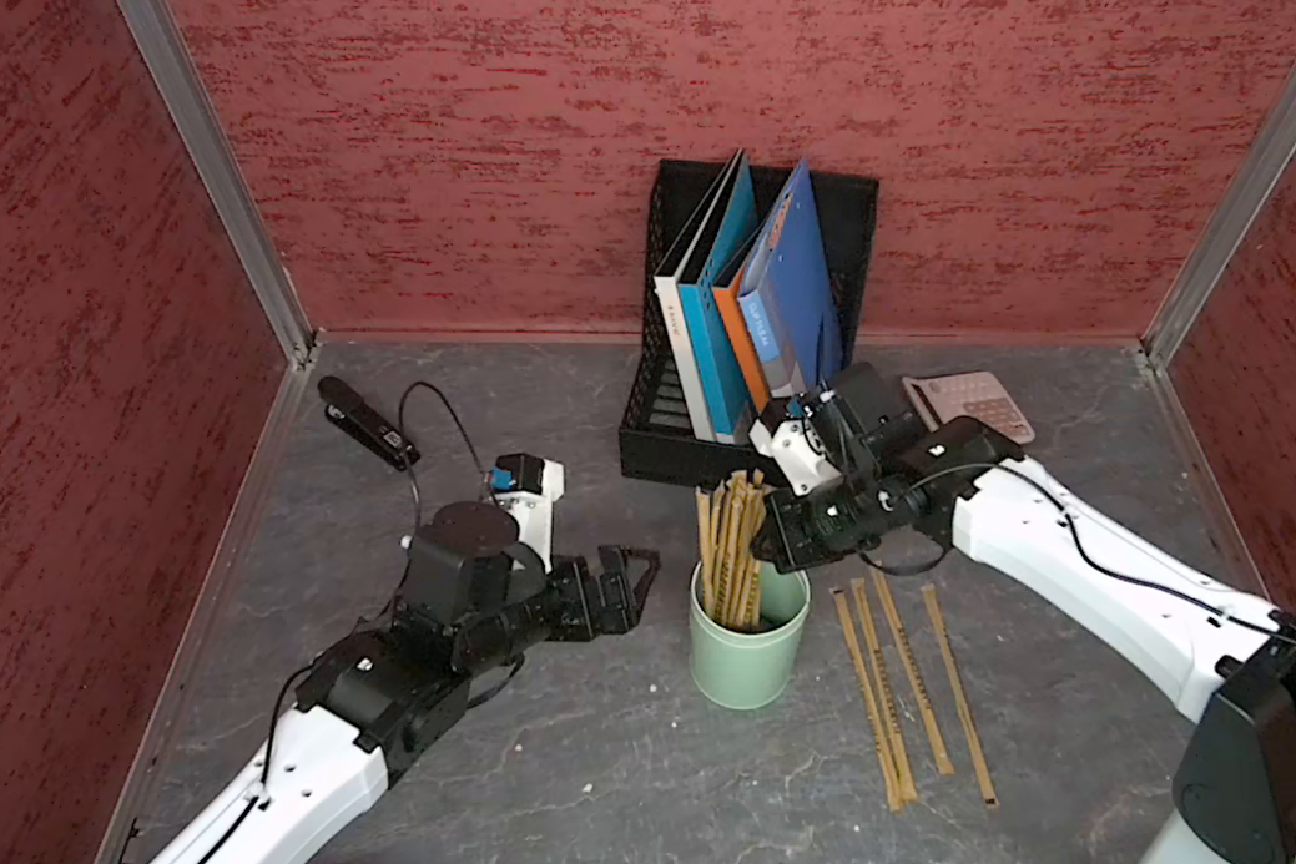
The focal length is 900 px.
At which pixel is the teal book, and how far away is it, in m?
(712, 364), 0.924 m
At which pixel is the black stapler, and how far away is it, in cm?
(346, 410), 110.9 cm
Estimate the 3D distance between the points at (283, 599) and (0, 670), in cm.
27.9
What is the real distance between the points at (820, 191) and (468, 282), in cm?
47.6
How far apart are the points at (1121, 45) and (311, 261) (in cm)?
98.4
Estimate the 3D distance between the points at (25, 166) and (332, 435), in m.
0.44
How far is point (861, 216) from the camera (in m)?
1.03
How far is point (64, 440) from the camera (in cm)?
80.6
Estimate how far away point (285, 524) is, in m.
1.04
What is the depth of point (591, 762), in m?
0.87
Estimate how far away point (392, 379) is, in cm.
119.6
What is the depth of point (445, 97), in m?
0.98
